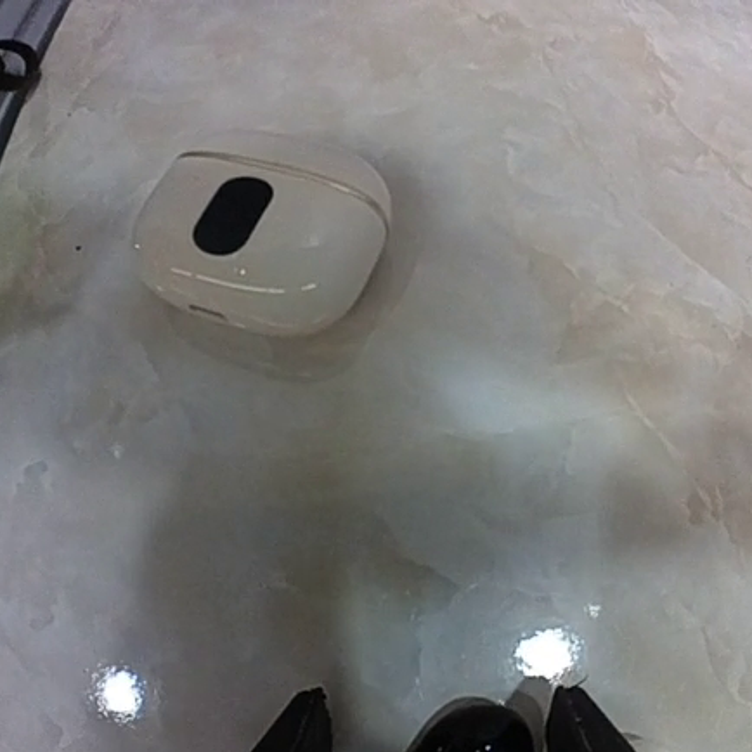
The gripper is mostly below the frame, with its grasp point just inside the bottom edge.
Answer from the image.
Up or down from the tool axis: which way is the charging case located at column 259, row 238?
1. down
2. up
2
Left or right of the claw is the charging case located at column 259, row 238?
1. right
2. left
2
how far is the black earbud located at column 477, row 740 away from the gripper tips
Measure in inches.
0.3 inches
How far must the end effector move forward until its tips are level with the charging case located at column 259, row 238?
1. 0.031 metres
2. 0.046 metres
2
